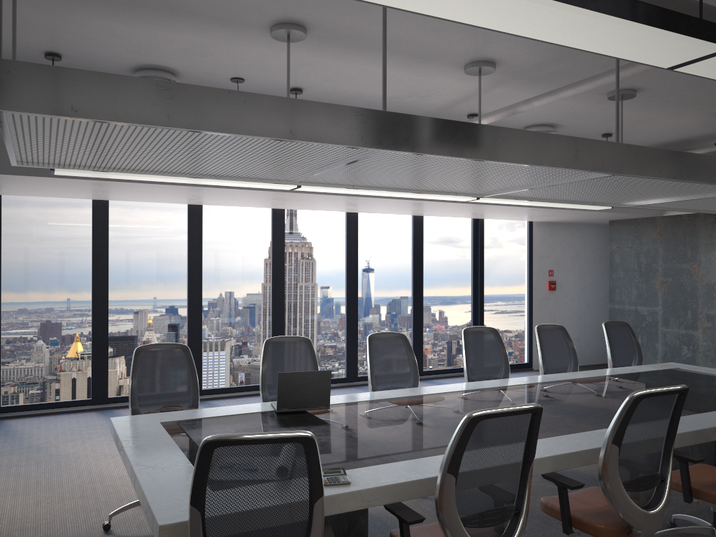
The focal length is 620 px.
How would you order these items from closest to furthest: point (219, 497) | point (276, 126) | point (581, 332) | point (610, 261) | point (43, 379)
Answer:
point (219, 497) → point (276, 126) → point (43, 379) → point (610, 261) → point (581, 332)

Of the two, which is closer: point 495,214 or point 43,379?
point 43,379

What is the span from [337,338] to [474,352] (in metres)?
3.53

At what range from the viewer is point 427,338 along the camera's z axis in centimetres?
977

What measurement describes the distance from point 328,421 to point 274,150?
177cm

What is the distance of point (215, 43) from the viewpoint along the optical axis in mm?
4501

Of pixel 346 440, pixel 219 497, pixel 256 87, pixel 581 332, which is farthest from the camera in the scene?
pixel 581 332

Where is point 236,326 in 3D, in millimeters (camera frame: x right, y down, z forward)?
(-1640, 780, 8384)

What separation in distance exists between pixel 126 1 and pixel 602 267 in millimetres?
9774

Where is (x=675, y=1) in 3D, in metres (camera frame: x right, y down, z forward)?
(1.36, -1.15, 2.66)

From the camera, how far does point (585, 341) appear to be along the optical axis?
11204 mm

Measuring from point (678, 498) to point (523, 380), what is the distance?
1.43 meters

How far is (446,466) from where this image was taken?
2515mm

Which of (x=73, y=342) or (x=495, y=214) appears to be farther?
(x=495, y=214)

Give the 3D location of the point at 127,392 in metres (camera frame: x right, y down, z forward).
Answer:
(-2.88, 1.55, 7.75)

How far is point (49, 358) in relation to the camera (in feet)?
24.1

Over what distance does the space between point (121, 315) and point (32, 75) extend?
5.81 m

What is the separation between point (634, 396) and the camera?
2883 millimetres

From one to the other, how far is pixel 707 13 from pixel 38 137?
3.07 meters

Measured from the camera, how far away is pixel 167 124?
256 centimetres

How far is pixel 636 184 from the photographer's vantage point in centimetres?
433

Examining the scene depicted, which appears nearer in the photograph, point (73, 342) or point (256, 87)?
point (256, 87)

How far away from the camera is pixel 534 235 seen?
10.7 meters
